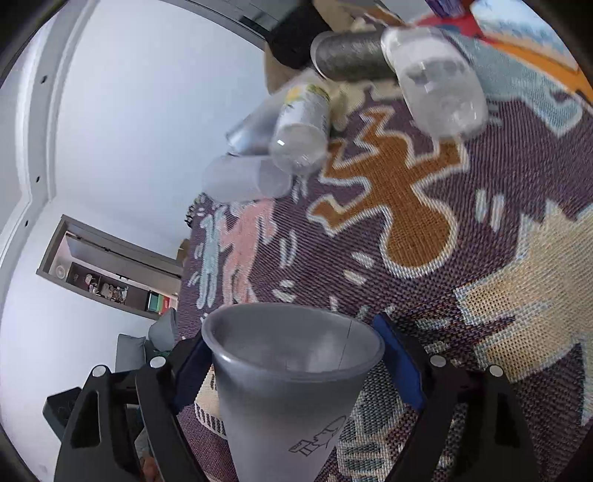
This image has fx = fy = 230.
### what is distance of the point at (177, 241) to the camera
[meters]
2.533 m

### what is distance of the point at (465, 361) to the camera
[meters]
0.088 m

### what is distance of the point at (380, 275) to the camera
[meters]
0.150 m

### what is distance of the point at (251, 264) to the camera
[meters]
0.290 m

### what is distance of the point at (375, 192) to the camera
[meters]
0.175 m

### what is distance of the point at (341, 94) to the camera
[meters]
0.270 m

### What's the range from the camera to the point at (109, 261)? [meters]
2.331 m

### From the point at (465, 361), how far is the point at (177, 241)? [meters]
2.903 m

